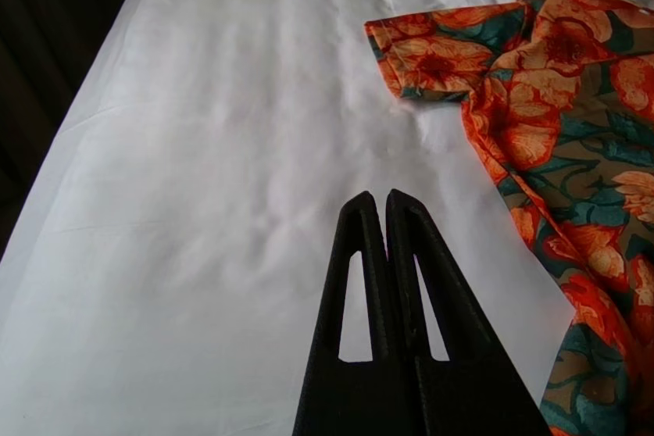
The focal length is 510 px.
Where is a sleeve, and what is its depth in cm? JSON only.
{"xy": [438, 47], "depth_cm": 52.9}
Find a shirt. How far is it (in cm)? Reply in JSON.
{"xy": [650, 117], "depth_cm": 42.7}
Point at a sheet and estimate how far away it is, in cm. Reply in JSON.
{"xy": [122, 385], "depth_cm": 27.0}
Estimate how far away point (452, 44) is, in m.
0.531
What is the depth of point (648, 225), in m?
0.324
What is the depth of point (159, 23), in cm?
58.1
